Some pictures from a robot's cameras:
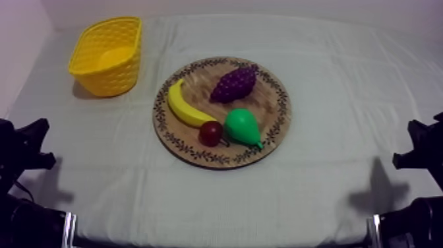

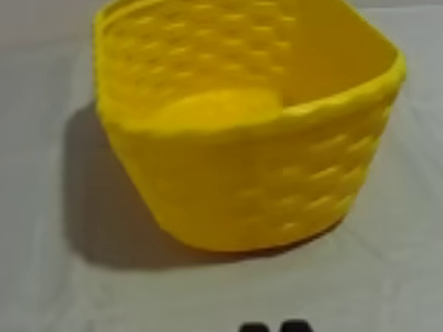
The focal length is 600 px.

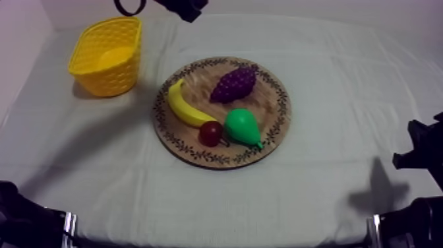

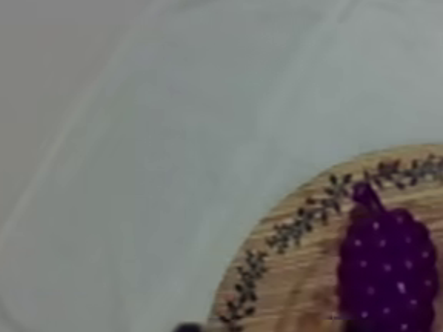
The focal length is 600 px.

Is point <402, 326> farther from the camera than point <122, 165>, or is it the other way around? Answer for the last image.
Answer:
It's point <122, 165>.
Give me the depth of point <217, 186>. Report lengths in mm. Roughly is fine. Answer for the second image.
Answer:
337 mm or so.
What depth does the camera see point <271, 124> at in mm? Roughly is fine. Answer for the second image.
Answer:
Around 312 mm.
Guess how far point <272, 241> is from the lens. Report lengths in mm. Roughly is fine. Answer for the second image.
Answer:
It's about 376 mm away.
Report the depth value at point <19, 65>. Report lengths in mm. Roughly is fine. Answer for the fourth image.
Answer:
The camera is 533 mm from point <19, 65>.
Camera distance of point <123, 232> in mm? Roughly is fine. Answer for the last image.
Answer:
Maybe 512 mm.
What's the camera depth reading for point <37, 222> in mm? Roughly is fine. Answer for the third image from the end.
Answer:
435 mm from the camera.
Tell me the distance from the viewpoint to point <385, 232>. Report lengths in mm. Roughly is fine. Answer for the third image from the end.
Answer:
394 mm, roughly.
